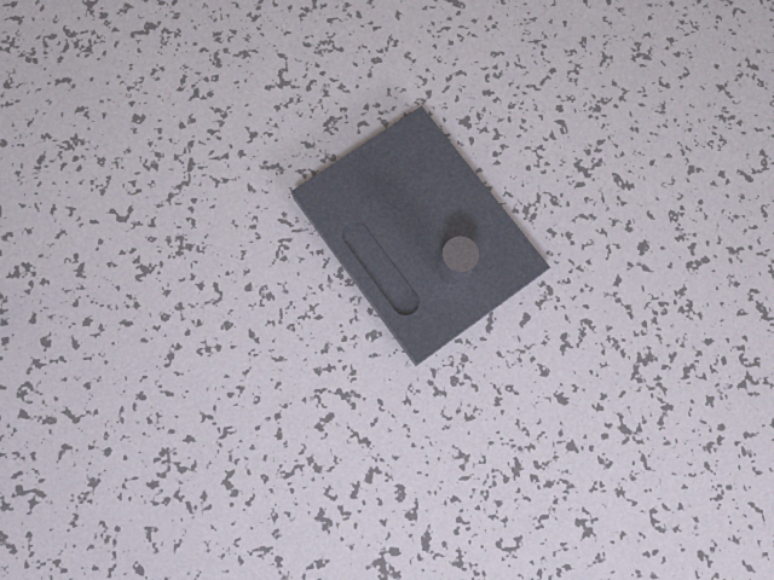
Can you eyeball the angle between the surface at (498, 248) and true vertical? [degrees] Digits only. 90
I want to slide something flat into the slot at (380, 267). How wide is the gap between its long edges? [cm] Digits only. 1.6
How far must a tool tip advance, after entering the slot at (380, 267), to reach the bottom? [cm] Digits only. 0.5
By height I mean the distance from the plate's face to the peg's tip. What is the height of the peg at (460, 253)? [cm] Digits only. 3.1
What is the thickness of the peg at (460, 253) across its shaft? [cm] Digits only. 2.0
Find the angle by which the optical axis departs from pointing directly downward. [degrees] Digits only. 12
